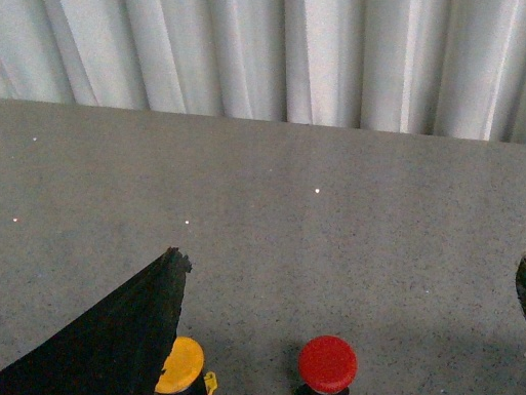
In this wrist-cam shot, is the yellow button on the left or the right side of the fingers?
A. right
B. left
B.
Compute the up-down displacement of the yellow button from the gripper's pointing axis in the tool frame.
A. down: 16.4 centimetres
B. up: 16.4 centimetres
A.
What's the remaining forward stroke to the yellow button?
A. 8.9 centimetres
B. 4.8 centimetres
A.
